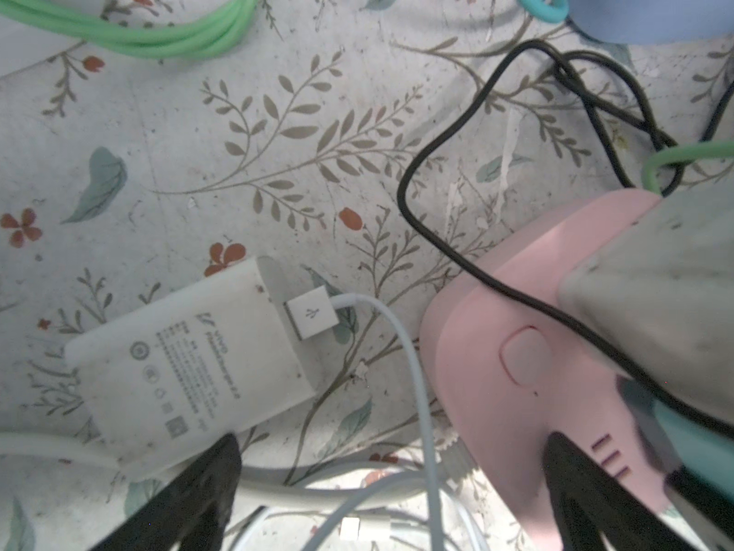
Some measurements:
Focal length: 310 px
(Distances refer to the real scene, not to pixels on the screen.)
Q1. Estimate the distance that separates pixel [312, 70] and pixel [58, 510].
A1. Roughly 17.6 cm in a straight line.

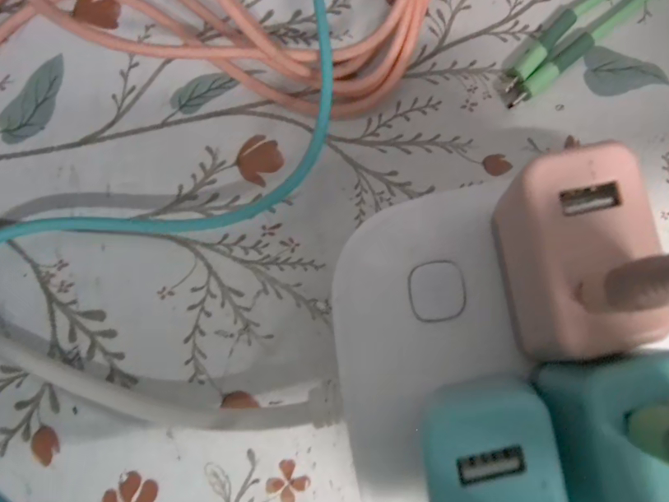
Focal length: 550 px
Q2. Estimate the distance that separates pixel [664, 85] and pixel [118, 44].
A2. Roughly 19.1 cm in a straight line.

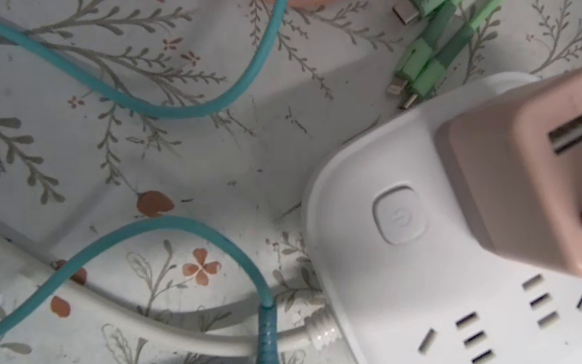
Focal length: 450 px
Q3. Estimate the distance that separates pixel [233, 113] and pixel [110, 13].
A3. Roughly 5.2 cm in a straight line.

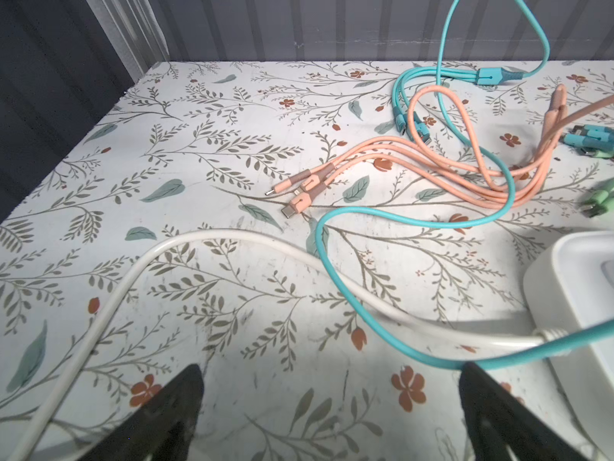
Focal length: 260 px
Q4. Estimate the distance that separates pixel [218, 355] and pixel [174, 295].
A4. Roughly 4.6 cm in a straight line.

